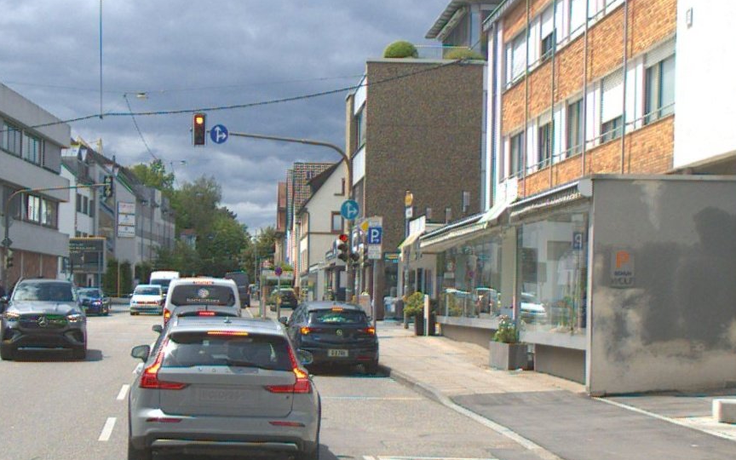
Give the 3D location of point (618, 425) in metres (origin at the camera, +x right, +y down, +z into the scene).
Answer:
(3.31, 2.48, 18.47)

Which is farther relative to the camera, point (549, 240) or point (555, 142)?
point (555, 142)

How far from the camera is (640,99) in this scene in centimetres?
3006

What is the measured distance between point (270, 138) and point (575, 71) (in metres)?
11.6

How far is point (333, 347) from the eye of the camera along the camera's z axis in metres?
28.2

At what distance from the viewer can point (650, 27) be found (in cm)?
2927

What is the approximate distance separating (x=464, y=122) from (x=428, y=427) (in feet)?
141

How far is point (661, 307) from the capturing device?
2274cm

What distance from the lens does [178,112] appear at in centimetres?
4302

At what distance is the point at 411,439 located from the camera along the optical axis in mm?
17003

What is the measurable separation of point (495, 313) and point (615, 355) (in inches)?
469

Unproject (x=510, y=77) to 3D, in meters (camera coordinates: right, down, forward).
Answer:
(4.40, -4.49, 43.68)

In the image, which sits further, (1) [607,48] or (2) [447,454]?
(1) [607,48]

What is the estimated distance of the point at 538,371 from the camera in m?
27.2

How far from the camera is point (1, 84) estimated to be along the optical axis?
251 ft

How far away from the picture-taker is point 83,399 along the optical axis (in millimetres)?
21261

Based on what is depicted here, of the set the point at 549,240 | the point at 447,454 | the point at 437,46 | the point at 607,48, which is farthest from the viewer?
the point at 437,46

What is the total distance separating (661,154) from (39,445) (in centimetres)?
1658

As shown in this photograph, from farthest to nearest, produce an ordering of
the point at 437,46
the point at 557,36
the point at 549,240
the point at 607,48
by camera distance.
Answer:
the point at 437,46 → the point at 557,36 → the point at 607,48 → the point at 549,240

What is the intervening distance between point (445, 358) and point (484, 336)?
106 inches

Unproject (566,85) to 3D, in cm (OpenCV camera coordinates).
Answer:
(502, -348, 3606)

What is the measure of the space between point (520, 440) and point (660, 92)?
13381 millimetres
